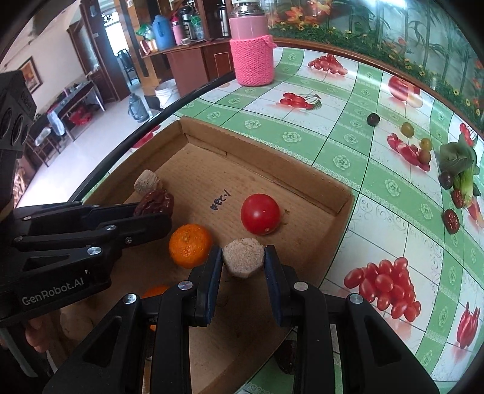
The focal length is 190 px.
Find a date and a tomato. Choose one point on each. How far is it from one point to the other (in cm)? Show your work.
Date: pixel (158, 201), depth ≈ 12.7 cm
Tomato: pixel (259, 212), depth ≈ 12.8 cm
Difference across the image ≈ 7.3 cm
Depth difference = 12.8 − 12.7 = 0.1 cm
Total distance = √(difference across the image² + depth difference²) = √(7.3² + 0.1²) = 7.3 cm
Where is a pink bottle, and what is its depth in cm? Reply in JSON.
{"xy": [253, 44], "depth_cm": 22.7}
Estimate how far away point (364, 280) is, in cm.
11.5
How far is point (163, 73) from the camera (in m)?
1.480
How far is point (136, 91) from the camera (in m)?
2.588
